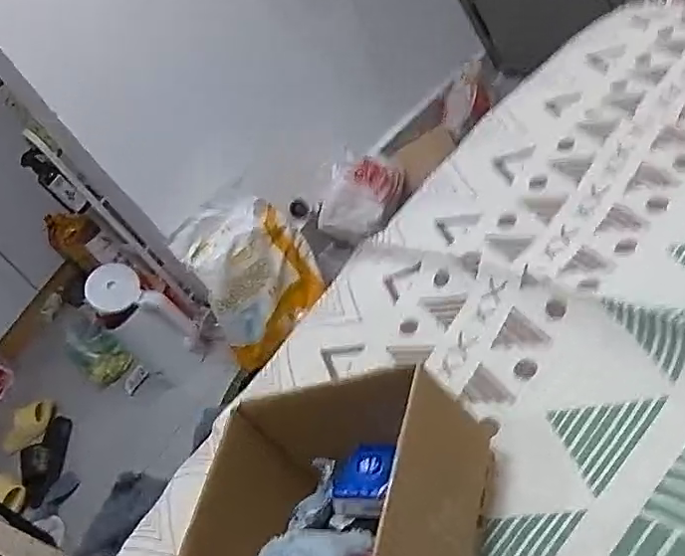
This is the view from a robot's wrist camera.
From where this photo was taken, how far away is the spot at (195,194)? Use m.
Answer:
1.522 m.
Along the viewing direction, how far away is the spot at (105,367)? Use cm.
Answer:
184.7 cm.
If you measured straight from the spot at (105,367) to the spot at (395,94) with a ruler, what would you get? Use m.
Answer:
0.976 m.
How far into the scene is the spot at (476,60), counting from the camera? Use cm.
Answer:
172.2 cm.
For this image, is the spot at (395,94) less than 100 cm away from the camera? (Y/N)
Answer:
N.
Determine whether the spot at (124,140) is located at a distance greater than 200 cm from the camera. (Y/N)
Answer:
N.
